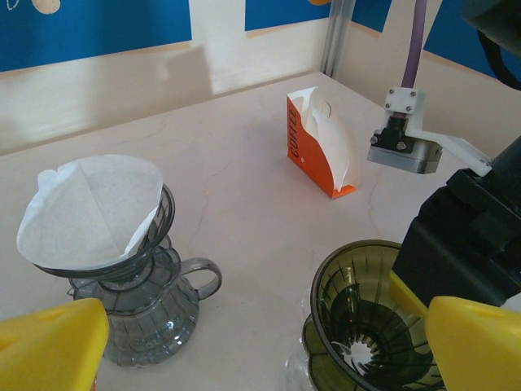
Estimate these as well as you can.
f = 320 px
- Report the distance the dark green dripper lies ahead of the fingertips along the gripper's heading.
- 123 millimetres
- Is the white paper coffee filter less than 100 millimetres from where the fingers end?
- no
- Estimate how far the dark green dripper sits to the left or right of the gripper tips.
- right by 87 millimetres
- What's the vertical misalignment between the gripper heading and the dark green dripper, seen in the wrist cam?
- down by 127 millimetres
